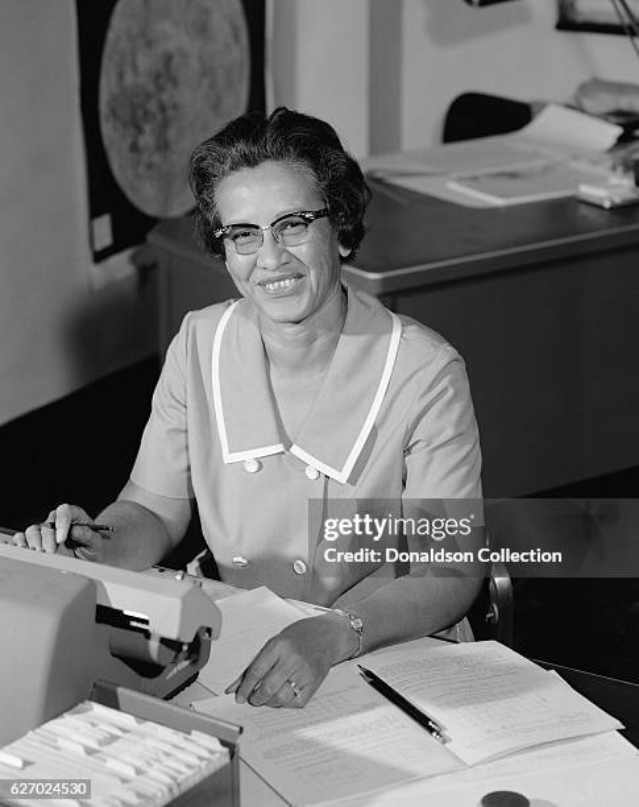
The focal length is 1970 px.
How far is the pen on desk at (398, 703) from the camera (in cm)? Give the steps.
Endpoints: (359, 669), (447, 739)
Actual size ≈ 11.3 cm
Size in the image = √((447 - 359)² + (739 - 669)²) = 112 px
Distance from the camera = focal length · actual size / size in the image = 1970 · 11.3 / 112 = 198.8 cm
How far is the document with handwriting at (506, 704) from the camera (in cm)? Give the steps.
Endpoints: (361, 663), (620, 728)
Actual size ≈ 27.0 cm
Size in the image = √((620 - 361)² + (728 - 663)²) = 267 px
Distance from the camera = focal length · actual size / size in the image = 1970 · 27.0 / 267 = 199.2 cm
